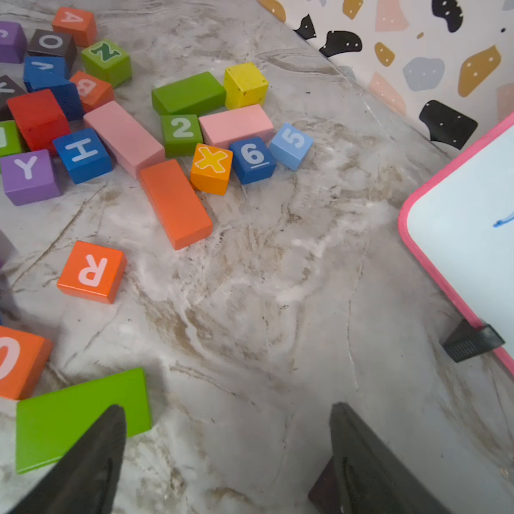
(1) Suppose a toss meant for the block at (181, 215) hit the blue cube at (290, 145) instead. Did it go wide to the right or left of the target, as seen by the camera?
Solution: Right
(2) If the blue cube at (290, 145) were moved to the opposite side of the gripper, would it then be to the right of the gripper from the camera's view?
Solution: No
